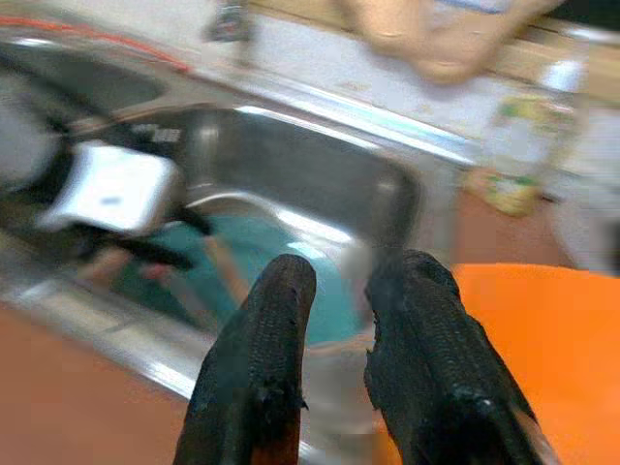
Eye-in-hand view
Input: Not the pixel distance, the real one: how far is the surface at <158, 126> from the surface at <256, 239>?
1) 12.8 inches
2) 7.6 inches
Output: 2) 7.6 inches
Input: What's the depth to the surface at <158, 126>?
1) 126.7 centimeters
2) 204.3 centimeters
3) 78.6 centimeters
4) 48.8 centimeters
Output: 4) 48.8 centimeters
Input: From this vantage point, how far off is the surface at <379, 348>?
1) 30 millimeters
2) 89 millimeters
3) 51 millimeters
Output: 2) 89 millimeters
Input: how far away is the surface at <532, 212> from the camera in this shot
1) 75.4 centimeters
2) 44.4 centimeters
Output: 2) 44.4 centimeters
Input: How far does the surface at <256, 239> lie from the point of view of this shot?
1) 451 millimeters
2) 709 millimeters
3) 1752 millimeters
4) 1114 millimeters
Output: 1) 451 millimeters
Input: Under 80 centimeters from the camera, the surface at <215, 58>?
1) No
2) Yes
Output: 2) Yes
